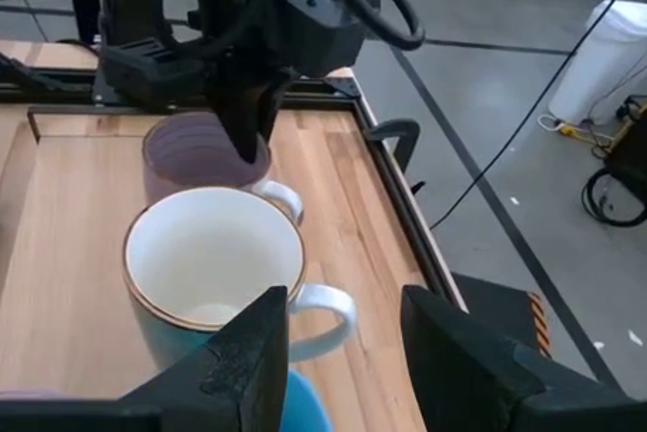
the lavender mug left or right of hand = Left.
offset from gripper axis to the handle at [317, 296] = Left: 5 mm and down: 72 mm.
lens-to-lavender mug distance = 326 mm.
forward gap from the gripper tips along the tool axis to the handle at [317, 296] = 128 mm.
